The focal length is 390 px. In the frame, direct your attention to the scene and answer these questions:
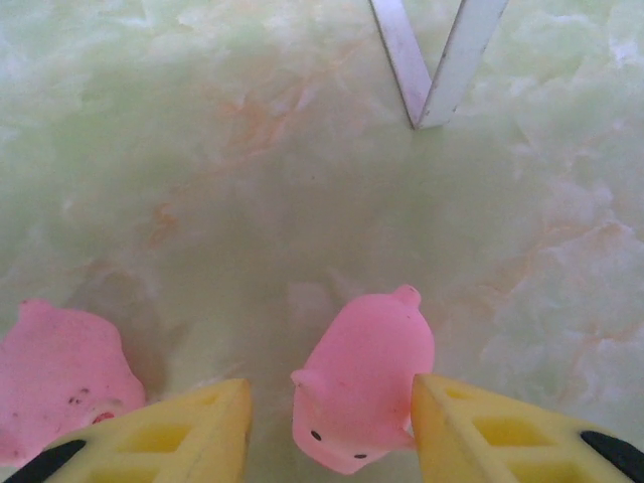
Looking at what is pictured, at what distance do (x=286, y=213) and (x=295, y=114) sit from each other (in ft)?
0.13

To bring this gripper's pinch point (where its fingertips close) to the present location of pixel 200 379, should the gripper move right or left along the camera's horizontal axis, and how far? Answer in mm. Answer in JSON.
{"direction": "left", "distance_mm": 39}

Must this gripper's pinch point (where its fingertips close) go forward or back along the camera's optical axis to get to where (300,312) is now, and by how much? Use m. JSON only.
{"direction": "forward", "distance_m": 0.031}

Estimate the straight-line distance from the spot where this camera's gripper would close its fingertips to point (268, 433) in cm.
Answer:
3.3

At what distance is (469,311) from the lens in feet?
0.40

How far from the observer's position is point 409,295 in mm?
105

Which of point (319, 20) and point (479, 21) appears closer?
point (479, 21)

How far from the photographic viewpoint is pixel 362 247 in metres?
0.13

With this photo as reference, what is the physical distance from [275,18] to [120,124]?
7.5cm

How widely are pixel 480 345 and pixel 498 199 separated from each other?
0.165 feet

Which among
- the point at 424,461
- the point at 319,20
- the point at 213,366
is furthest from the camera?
the point at 319,20

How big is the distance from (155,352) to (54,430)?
3.3 cm

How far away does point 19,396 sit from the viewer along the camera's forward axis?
0.09 m

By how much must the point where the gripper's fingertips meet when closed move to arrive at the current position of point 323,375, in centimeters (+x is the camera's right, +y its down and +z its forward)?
(-0.2, -0.4, 0.4)

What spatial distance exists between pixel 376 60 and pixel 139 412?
141 millimetres

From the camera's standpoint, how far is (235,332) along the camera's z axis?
12.2 cm

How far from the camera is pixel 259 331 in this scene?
122 mm

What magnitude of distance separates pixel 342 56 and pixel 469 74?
2.24 inches

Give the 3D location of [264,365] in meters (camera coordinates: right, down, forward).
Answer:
(-0.018, 0.037, 0.119)

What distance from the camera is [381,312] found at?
3.97 inches

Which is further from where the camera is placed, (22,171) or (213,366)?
(22,171)

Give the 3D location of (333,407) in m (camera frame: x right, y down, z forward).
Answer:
(0.002, 0.039, 0.092)

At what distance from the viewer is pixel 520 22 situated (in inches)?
6.23

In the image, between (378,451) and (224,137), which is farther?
(224,137)

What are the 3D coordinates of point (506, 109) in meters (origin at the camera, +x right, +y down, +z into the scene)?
(0.068, -0.050, 0.146)

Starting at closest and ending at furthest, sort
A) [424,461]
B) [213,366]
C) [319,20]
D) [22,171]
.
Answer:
[424,461] → [213,366] → [22,171] → [319,20]

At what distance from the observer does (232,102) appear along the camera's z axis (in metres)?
0.15
